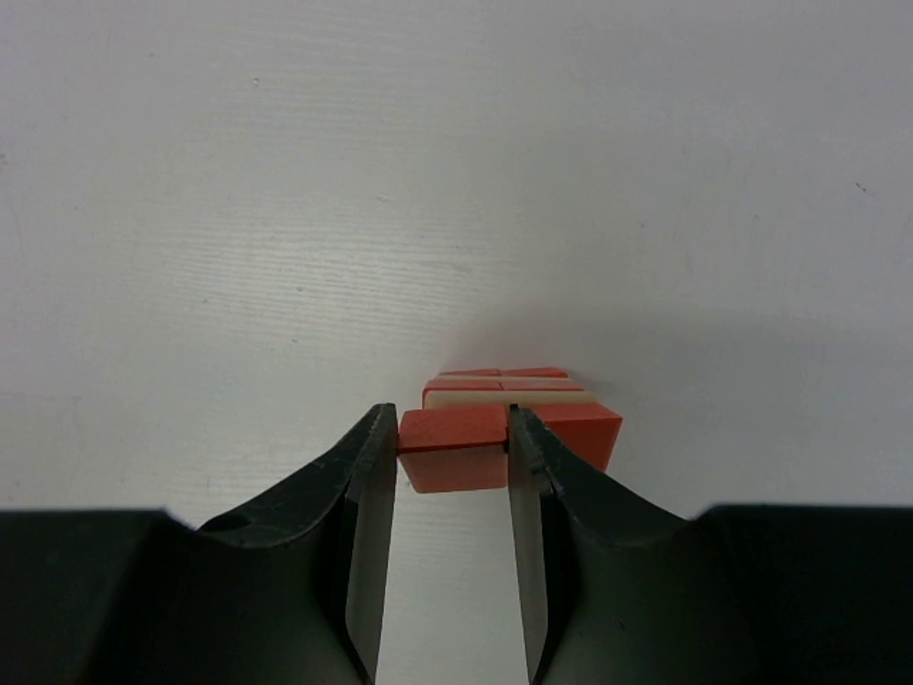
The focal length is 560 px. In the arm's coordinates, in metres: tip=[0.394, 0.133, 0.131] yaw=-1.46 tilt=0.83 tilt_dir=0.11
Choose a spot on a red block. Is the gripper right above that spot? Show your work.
Red block: at (451, 448)
Going straight down, the gripper lands at: (452, 412)
Gap right in the image ~ 0.000 m
Gap up in the image ~ -0.008 m
Image right, in the arm's axes = (cos(yaw), sin(yaw)) = (cos(-1.46), sin(-1.46)) = (0.111, -0.994)
Image up, in the arm's axes = (-sin(yaw), cos(yaw)) = (0.994, 0.111)
Move = gap right * image right + gap up * image up = 0.000 * (0.111, -0.994) + (-0.008) * (0.994, 0.111) = (-0.008, -0.001) m
Goal = tip + move = (0.394, 0.133) + (-0.008, -0.001) = (0.386, 0.132) m
Distance to move = sqrt((-0.008)**2 + (-0.001)**2) = 0.008 m
Lined up (within 0.02 m)? 0.008 < 0.02, so yes
